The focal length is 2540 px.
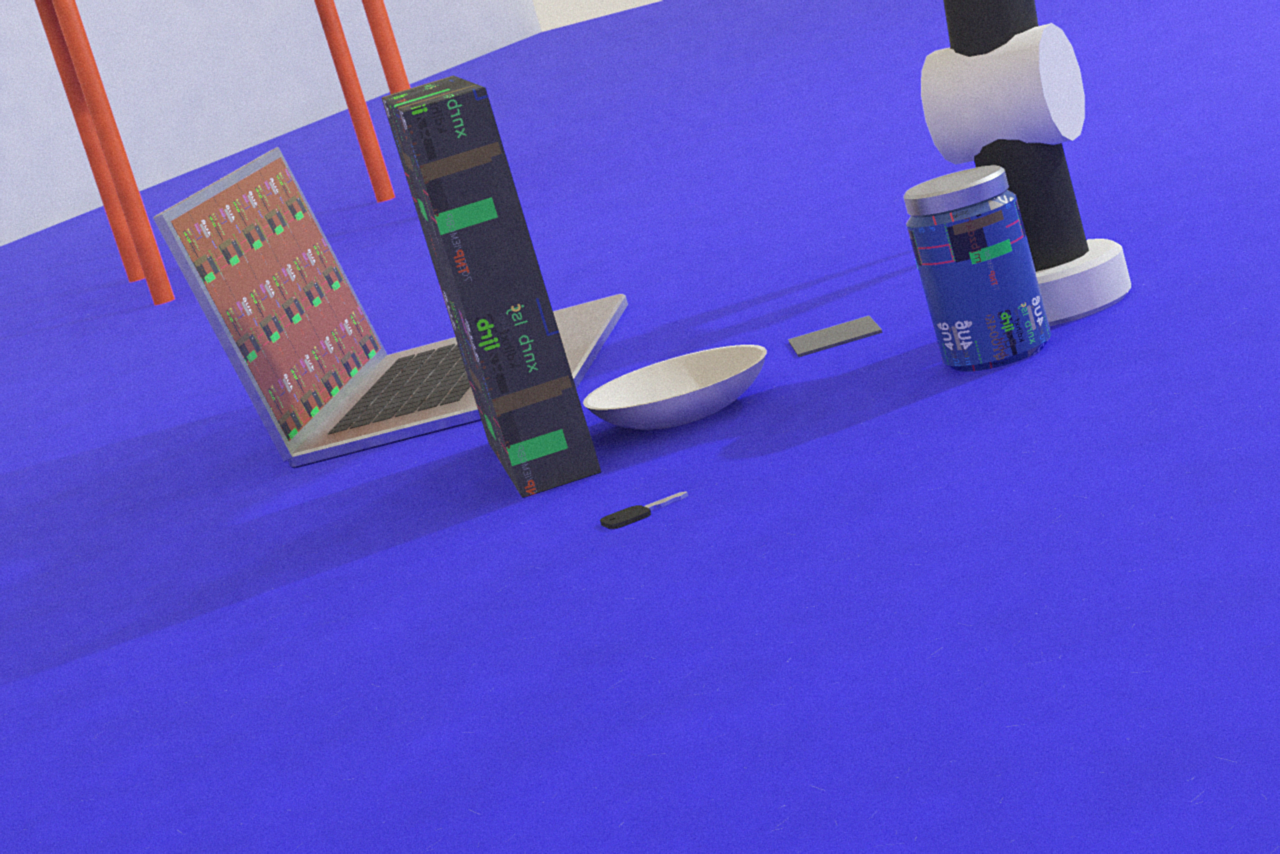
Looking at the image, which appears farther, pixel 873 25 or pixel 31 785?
pixel 873 25

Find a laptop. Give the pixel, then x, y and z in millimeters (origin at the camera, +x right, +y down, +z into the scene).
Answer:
(322, 325), at (-272, -87, 2175)

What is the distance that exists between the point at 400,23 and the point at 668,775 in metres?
5.354

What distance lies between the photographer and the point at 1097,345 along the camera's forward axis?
1619mm

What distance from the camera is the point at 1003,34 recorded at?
169.2cm

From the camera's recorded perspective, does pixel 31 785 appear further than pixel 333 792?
Yes

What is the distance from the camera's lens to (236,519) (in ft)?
6.104

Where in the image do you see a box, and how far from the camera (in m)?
[491, 282], 1.637 m

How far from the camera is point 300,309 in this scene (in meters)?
2.141

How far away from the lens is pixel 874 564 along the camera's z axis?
130.2cm

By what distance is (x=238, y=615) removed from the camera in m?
1.581

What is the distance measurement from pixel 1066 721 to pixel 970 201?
0.648 metres

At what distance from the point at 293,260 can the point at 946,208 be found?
74.7 cm

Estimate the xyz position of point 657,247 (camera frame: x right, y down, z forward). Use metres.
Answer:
(0.018, -0.180, 2.548)

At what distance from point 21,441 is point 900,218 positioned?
89.8cm

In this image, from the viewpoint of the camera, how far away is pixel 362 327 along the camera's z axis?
7.461ft

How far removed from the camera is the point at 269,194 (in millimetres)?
2193

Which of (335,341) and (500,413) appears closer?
(500,413)

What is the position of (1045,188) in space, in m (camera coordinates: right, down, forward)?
(0.273, -0.160, 1.707)
